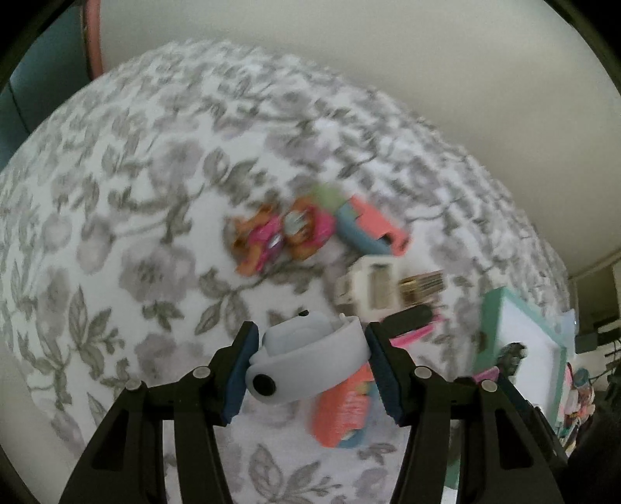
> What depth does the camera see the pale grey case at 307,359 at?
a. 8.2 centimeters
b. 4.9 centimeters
a.
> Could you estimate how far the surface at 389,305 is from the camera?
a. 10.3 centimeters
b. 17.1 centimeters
b.
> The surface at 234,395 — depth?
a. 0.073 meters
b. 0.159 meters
a.
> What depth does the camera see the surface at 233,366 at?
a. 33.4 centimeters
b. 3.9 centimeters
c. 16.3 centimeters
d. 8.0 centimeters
d.
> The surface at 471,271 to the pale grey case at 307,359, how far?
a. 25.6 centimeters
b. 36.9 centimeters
a.
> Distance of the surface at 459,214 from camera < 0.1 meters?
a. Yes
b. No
b.
